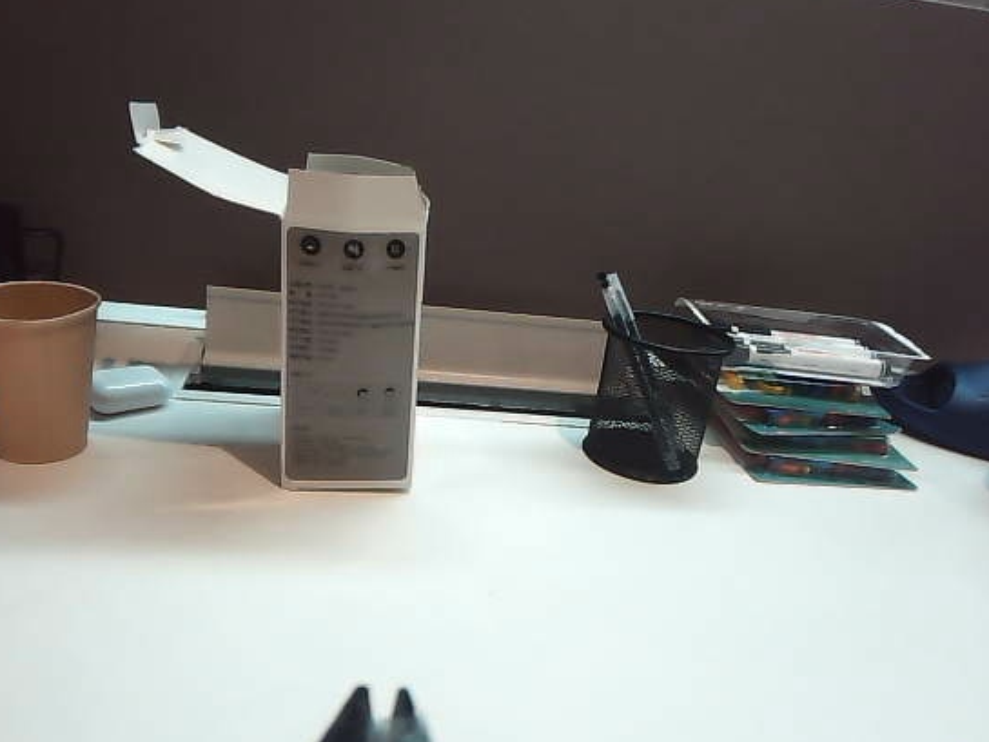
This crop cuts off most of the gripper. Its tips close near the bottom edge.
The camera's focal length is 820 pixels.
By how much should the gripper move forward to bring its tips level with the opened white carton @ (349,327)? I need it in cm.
35.8 centimeters.
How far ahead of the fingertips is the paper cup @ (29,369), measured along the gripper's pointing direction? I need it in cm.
34.7 centimeters.
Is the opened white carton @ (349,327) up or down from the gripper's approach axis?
Down.
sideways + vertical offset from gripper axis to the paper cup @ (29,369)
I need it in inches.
Left 9.3 inches, then down 5.4 inches.
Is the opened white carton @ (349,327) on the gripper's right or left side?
Left.
